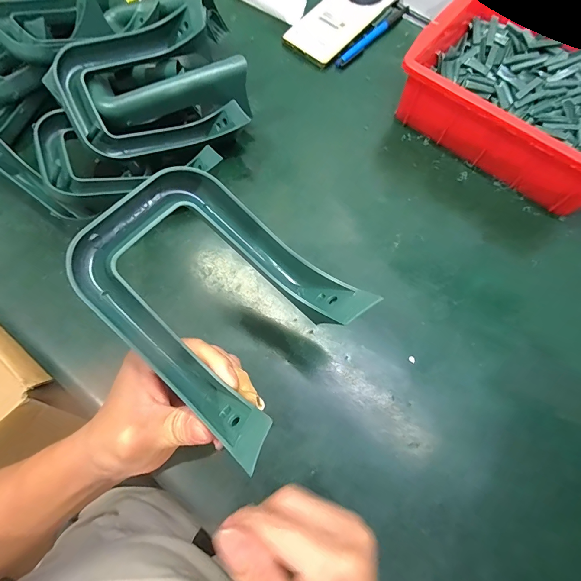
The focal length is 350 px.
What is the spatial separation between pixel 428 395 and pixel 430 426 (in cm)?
2.7

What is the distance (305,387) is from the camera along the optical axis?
0.319 metres

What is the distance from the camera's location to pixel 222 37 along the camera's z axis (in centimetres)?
44.2

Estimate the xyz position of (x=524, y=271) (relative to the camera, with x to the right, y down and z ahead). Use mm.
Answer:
(238, -19, 358)

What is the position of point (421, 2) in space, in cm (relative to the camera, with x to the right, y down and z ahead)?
(17.6, -38.5, 47.3)

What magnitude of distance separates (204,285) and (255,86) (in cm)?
27.4

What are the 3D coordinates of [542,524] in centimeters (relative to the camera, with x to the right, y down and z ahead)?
(20.5, 19.1, 28.3)

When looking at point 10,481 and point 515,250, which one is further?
point 515,250

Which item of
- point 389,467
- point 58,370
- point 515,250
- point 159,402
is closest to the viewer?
point 159,402

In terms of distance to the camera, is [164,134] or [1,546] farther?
[164,134]

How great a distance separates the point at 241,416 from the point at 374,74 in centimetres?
45.2

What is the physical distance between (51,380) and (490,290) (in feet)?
1.473

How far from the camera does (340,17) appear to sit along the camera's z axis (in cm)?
46.5

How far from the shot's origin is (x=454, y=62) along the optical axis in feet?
1.391

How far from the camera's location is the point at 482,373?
12.77 inches

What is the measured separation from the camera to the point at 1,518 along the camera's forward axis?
227 mm

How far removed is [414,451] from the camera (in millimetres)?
302

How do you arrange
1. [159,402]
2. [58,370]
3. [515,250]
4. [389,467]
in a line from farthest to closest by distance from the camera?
[515,250]
[58,370]
[389,467]
[159,402]

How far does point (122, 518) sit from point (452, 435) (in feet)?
1.103

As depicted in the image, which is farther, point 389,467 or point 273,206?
point 273,206

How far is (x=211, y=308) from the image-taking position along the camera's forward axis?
343mm

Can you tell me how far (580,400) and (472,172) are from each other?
255mm

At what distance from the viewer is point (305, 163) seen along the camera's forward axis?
0.404m
